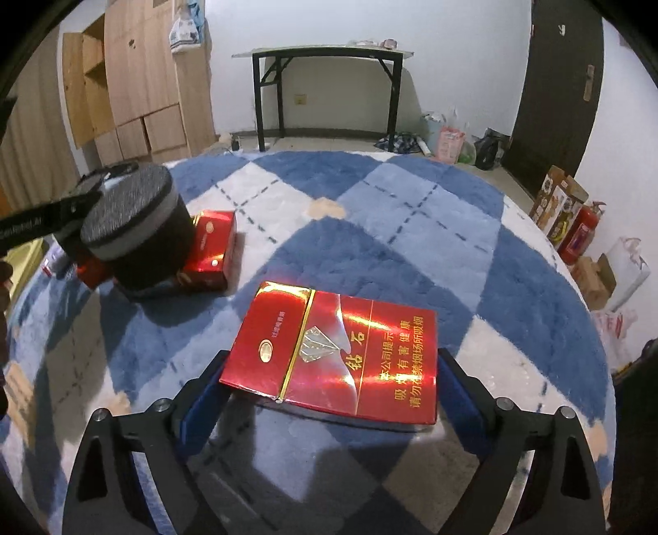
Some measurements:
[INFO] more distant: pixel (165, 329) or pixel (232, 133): Pixel (232, 133).
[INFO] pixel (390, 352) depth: 0.3 feet.
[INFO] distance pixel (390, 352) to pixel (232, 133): 7.0 feet.
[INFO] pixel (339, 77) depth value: 4.6 feet.
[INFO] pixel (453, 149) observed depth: 4.9 feet.
